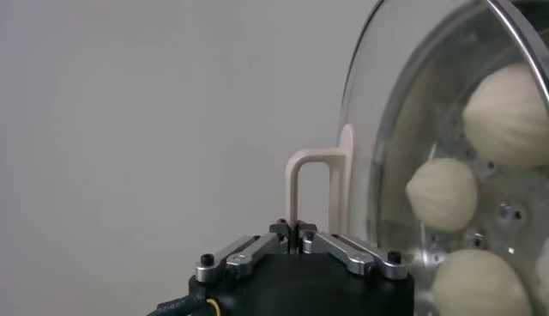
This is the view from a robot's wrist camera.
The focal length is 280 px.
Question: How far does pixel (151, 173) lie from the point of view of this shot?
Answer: Looks like 56.2 centimetres.

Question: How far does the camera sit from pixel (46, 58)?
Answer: Its depth is about 52.2 centimetres.

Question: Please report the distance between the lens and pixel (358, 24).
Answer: Looks like 50.4 centimetres.

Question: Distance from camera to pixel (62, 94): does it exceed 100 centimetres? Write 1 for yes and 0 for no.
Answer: 0

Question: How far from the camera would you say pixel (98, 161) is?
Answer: Depth: 55.8 centimetres.

